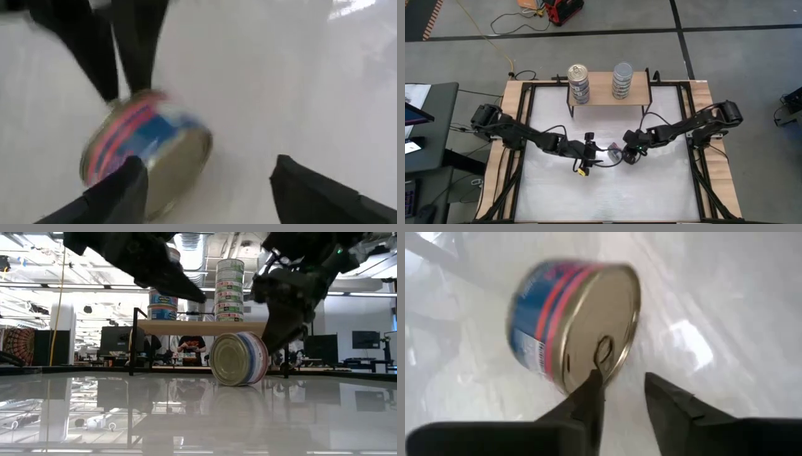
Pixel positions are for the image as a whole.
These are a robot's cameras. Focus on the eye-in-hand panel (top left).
I need to move sideways to line up with the can at 148,151, and the move is 0.03 metres to the left.
To be level with the can at 148,151, the gripper must still advance 0.06 metres.
